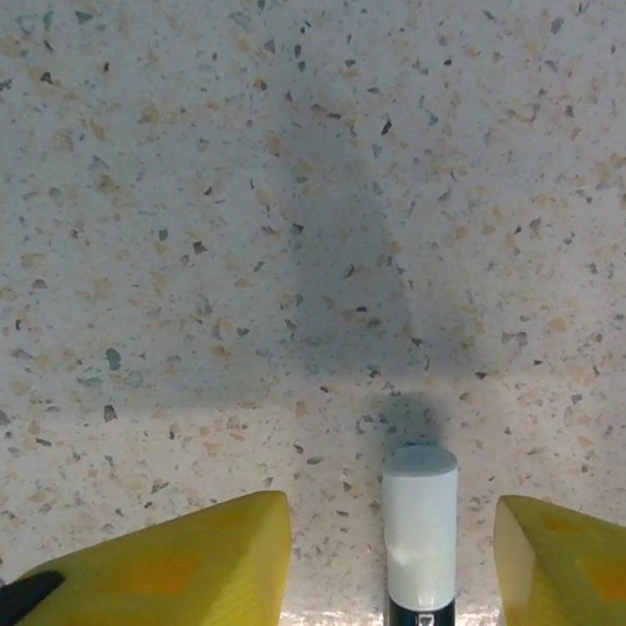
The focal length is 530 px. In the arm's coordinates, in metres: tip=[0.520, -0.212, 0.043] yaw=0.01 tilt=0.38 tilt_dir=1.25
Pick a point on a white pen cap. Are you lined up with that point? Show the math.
White pen cap: pixel (421, 525)
Going straight down, the gripper lands at: (382, 490)
Error right in the image ≈ 0.008 m
Error up in the image ≈ -0.008 m
Image right, in the arm's axes = (cos(yaw), sin(yaw)) = (cos(0.01), sin(0.01)) = (1.000, 0.010)
Image up, in the arm's axes = (-sin(yaw), cos(yaw)) = (-0.010, 1.000)
Move = error right × image right + error up × image up = 0.008 × (1.000, 0.010) + (-0.008) × (-0.010, 1.000) = (0.008, -0.008) m
New position = tip + move = (0.520, -0.212) + (0.008, -0.008) = (0.528, -0.220) m
Length of the move = √(0.008² + (-0.008)²) = 0.011 m
Lined up (within 0.02 m)? 0.011 < 0.02, so yes
